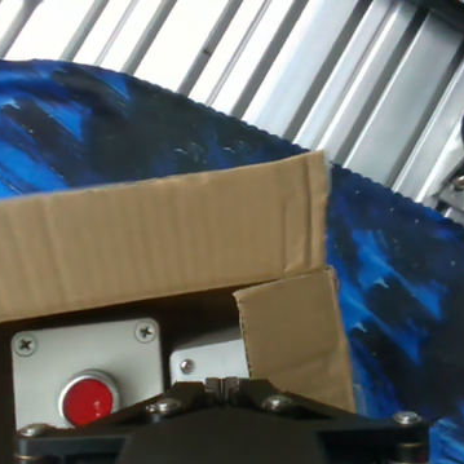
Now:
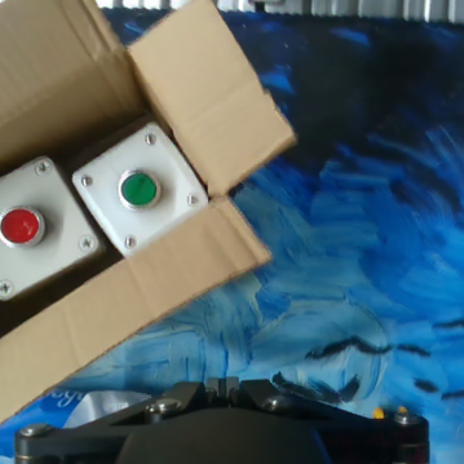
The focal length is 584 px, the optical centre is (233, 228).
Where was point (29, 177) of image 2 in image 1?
[124, 338]
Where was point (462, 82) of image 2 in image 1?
out of view
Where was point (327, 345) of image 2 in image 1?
out of view
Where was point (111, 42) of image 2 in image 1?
[316, 259]
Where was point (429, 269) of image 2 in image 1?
out of view
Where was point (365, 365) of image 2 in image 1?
out of view
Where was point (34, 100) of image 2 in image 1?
[192, 289]
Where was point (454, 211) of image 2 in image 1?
out of view
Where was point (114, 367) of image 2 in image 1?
out of view
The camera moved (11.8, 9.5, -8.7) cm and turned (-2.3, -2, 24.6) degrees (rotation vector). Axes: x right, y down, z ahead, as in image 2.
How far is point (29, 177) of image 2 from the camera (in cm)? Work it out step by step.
Same point in image 1: (124, 338)
Lens distortion: small
With the camera's turn undone = (124, 338) rotated by (2.3, 2, -24.6) degrees = (195, 345)
Shift in y = 345 - 177 = 168 px
Pixels from centre = 345 - 228 = 117 px
Depth = (focal length * move down - pixels from centre * move ahead) / shift = (584 * 9.5 - 117 * (-8.7)) / 168 = (5548 - (-1017.9)) / 168 = 6565.9 / 168 = 39.1 cm
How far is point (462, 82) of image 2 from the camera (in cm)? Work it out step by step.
Same point in image 1: out of view, so can't triangulate
Estimated depth: about 49.8 cm
